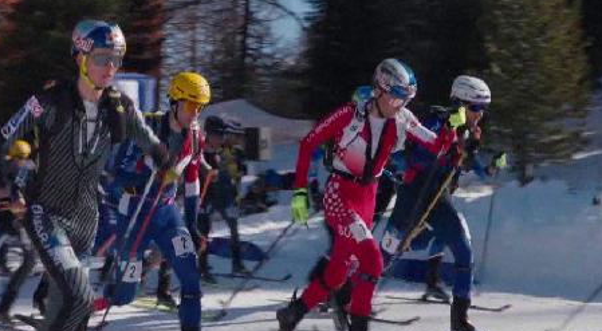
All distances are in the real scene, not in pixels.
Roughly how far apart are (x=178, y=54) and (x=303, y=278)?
31.3 m

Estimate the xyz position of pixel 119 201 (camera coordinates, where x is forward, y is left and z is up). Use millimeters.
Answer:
(9848, 1507, -301)

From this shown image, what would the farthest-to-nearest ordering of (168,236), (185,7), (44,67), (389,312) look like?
(185,7), (44,67), (389,312), (168,236)

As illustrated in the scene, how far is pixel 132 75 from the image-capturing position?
22.9m

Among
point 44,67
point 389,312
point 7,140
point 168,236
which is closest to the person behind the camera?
point 7,140

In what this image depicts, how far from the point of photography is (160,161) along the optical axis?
6967mm

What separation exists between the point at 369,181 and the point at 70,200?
2.80 meters

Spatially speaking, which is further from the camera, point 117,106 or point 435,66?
point 435,66

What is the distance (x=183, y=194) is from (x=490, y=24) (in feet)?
51.1

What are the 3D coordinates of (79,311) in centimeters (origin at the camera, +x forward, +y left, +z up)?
(634, 119, -79)

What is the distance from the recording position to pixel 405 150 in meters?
11.2

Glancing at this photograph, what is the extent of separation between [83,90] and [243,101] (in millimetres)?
35380

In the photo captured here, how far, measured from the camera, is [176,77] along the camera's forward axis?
8.79 metres

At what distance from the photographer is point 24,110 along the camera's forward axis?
6.31m

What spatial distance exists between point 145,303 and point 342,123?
206 inches

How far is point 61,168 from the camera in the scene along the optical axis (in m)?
6.36

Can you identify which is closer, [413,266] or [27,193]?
[27,193]

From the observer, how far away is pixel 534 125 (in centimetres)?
2397

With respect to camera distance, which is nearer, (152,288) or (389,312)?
(389,312)

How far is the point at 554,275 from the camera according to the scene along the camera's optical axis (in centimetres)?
1560

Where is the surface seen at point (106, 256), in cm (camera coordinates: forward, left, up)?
(1091, 179, -84)

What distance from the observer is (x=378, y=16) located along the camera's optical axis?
37513 mm

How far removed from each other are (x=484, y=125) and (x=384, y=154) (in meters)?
16.1
